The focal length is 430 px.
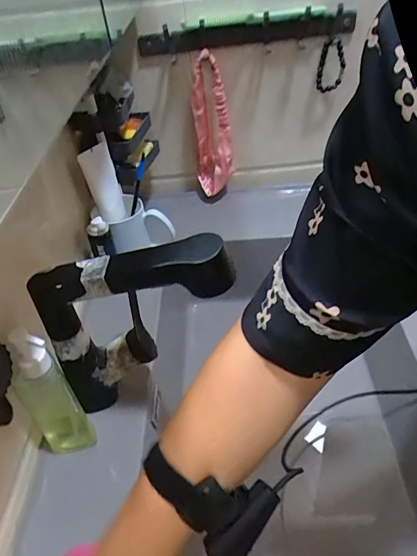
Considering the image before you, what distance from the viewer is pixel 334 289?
27.3 centimetres

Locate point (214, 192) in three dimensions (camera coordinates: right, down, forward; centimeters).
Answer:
(1.0, -15.8, 79.7)

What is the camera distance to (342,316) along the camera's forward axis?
0.906 feet

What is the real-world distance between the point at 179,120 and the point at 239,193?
0.538 ft

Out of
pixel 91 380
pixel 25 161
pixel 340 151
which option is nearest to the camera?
pixel 340 151

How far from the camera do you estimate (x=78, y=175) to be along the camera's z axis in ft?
2.017

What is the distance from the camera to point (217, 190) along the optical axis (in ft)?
2.610

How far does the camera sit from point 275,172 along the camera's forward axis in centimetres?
79.0

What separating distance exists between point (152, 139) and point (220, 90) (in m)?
0.143

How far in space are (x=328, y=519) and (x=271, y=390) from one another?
320mm

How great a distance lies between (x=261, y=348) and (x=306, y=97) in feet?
1.803

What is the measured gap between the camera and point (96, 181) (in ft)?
2.094

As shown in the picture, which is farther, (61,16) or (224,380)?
(61,16)

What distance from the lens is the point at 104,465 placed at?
1.621 ft

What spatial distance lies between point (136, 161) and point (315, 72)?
31.9 cm

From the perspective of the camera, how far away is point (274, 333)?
0.986 feet

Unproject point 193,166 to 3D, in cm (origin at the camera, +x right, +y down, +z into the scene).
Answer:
(-2.8, -21.2, 82.5)

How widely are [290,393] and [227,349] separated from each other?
2.21 inches

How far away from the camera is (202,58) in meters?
0.641

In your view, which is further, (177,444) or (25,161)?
(25,161)

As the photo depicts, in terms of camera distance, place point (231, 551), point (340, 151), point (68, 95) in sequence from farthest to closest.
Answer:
1. point (68, 95)
2. point (231, 551)
3. point (340, 151)

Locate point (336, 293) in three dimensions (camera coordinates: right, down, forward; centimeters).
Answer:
(8.1, 1.0, 27.3)

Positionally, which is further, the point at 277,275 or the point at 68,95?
the point at 68,95
